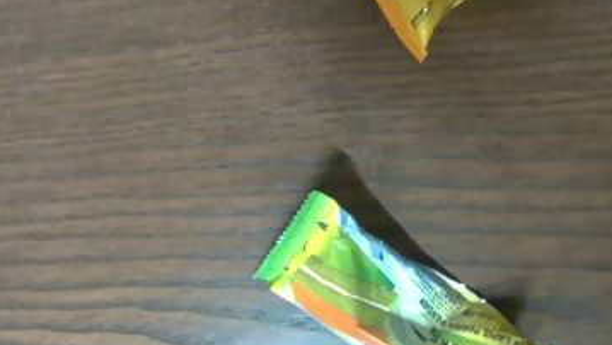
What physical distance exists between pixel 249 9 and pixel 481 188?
5.07 inches

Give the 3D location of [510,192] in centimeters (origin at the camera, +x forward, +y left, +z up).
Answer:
(23.2, -8.8, -0.8)

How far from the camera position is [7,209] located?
26.9 cm

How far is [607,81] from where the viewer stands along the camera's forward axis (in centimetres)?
22.7

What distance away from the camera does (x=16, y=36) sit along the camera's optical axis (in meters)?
0.27

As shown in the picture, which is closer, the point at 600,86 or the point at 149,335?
the point at 600,86

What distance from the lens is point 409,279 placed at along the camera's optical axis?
0.22 metres

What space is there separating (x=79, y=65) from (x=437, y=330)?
198 mm

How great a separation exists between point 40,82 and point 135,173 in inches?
2.42

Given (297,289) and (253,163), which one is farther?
(253,163)

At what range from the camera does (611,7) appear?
228mm

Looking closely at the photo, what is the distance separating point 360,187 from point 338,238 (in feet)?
0.12

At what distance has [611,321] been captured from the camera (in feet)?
0.73

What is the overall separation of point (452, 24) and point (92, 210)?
0.596 ft

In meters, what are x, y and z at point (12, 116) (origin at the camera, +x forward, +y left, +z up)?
(0.270, 0.135, 0.025)

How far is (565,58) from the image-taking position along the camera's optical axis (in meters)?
0.23

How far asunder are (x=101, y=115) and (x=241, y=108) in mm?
65

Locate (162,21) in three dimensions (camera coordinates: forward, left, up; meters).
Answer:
(0.259, 0.063, 0.067)

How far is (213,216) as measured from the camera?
25.3 cm

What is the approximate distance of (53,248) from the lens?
10.45 inches

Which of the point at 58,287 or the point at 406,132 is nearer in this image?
the point at 406,132
